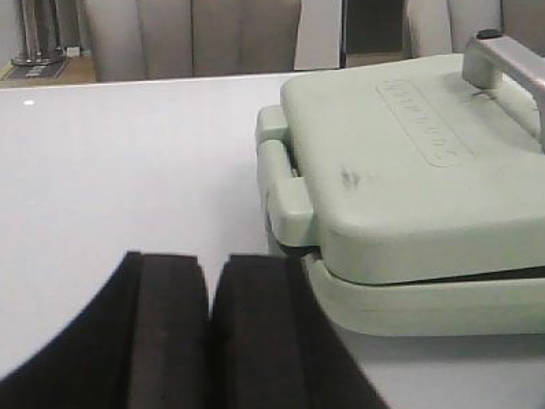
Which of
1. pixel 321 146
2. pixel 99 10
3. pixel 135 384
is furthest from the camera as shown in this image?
pixel 99 10

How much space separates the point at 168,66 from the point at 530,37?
81.2 centimetres

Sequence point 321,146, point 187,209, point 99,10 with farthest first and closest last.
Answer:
point 99,10, point 187,209, point 321,146

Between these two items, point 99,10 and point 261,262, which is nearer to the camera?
point 261,262

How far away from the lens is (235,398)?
0.080 m

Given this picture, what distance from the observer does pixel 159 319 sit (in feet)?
0.312

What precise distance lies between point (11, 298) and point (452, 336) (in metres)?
0.288

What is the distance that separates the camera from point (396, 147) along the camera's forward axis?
422mm

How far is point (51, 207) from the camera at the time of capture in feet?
1.897

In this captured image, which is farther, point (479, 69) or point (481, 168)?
point (479, 69)

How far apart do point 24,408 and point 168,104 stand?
0.770 m

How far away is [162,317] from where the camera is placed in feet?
0.314

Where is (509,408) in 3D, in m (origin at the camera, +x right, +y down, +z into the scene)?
(0.121, 0.104, 0.372)

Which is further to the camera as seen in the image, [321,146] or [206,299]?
[321,146]

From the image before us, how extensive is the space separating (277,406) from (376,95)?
43.8 centimetres

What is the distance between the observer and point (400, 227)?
354 mm

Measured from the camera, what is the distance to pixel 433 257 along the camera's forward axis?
355mm

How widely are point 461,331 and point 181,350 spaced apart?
31.7 cm

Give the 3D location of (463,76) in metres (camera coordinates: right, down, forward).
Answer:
(0.140, -0.095, 0.506)

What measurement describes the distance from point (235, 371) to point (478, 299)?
0.306 meters

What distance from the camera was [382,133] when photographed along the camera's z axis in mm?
439

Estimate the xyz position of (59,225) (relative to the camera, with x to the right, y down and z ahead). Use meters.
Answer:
(-0.176, 0.018, 0.548)

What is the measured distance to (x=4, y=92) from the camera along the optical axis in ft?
2.904
